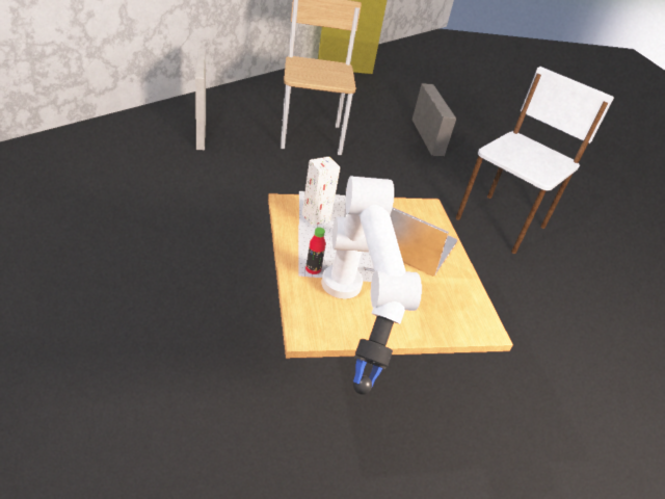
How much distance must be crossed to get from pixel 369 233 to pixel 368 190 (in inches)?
3.91

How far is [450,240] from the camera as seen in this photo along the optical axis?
72.50 inches

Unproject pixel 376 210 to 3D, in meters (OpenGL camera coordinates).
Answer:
(0.103, 0.091, -1.266)

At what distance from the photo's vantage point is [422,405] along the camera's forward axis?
2.177 m

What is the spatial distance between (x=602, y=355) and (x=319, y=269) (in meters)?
1.652

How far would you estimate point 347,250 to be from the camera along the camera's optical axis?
4.849 ft

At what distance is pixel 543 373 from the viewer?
7.880ft

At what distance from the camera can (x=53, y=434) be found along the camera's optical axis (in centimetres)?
186.6

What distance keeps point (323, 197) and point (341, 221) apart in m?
0.322

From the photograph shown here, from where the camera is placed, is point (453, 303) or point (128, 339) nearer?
point (453, 303)

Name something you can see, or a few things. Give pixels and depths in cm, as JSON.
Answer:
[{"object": "bottle", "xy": [316, 252], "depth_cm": 157.3}, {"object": "box", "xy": [320, 190], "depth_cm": 172.7}]

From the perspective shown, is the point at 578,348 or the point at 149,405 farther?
the point at 578,348

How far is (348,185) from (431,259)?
0.467 m

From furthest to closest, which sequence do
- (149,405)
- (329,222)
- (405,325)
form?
(149,405) → (329,222) → (405,325)

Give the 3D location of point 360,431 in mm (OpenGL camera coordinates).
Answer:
(104, -689, -2047)

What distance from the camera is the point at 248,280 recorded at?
8.443 ft

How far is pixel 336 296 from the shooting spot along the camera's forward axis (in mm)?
1564

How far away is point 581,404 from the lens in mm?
2300
